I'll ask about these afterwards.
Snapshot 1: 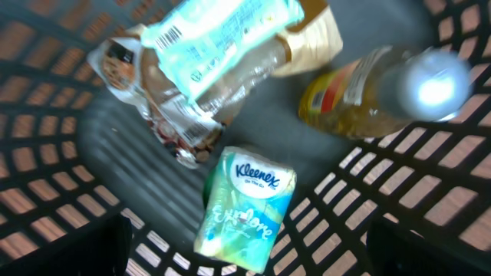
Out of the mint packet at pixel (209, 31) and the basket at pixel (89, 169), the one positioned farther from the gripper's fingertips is the basket.
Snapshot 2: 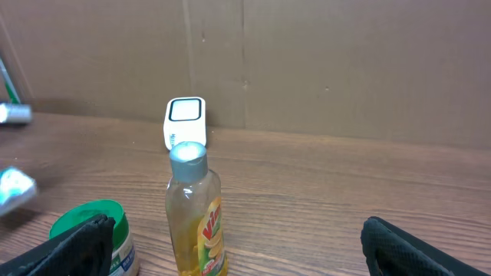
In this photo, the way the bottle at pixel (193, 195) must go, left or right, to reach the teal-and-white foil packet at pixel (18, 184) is left.
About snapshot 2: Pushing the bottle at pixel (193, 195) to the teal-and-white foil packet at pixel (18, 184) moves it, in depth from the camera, farther
